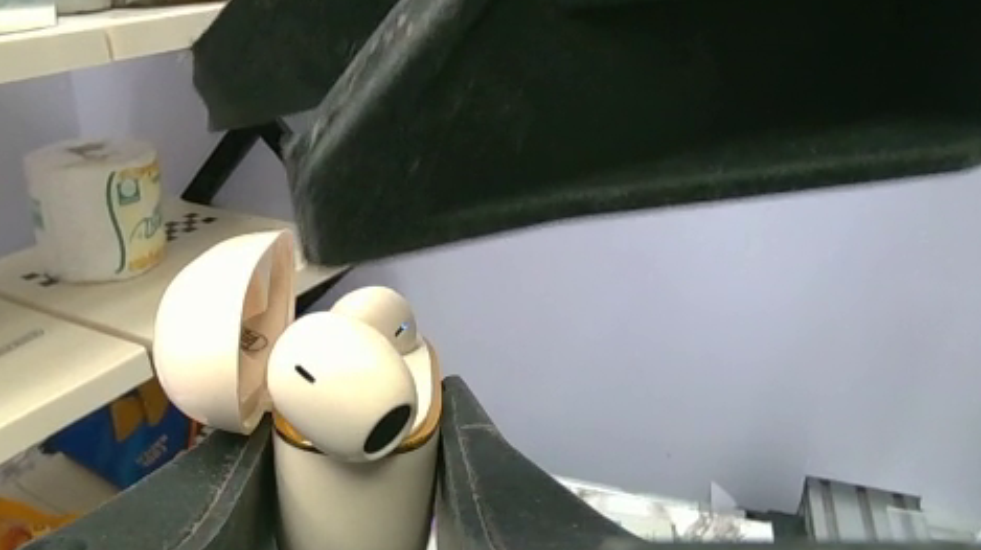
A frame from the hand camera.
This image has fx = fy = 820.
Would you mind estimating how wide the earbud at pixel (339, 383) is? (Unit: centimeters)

The earbud at pixel (339, 383): about 2 cm.

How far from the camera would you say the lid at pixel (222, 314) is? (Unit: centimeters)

It's about 10 cm away.

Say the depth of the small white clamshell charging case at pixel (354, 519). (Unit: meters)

About 0.10 m from the camera.

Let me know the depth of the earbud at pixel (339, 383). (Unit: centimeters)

Somewhere near 10 cm.

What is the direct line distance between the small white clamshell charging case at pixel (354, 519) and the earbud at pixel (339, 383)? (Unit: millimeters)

approx 19 mm

